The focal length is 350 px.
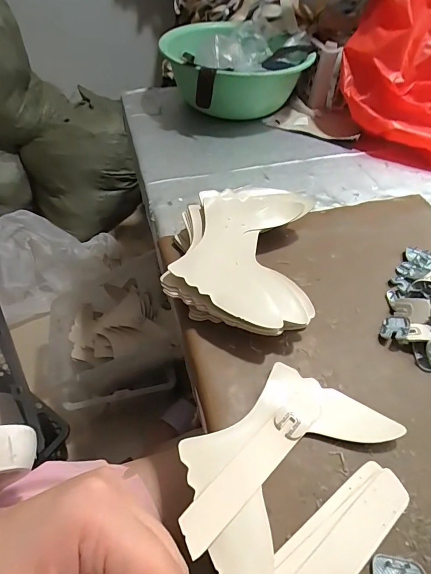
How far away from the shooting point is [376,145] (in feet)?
2.27

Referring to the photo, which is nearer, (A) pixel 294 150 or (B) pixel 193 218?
(B) pixel 193 218

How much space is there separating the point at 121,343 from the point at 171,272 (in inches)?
23.23

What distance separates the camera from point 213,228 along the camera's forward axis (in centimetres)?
44.8

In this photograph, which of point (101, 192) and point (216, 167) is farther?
point (101, 192)

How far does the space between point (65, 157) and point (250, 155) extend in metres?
0.89

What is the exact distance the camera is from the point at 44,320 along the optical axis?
1245 mm

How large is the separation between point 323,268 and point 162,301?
646 millimetres

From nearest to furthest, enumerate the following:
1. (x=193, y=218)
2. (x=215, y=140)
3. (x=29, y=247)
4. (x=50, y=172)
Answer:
1. (x=193, y=218)
2. (x=215, y=140)
3. (x=29, y=247)
4. (x=50, y=172)

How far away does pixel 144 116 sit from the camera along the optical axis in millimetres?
746

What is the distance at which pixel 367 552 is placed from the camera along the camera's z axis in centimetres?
28.4

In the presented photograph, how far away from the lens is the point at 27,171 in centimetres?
137.4

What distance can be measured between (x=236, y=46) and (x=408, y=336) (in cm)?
62.6

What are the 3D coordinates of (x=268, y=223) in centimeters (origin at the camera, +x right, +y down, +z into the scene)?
(7.2, -8.6, 47.3)

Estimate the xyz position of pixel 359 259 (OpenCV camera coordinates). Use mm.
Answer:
(209, -40, 505)

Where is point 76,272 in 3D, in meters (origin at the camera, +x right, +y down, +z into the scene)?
(-0.526, -0.055, 1.315)

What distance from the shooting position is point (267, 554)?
0.28 m

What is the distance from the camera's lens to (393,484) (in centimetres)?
31.2

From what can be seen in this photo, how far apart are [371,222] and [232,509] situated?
457mm

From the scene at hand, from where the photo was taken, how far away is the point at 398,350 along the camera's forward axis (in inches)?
16.12

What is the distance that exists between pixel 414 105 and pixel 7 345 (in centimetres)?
97.7

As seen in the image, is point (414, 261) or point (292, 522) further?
point (414, 261)

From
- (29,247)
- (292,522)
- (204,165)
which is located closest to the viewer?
(292,522)
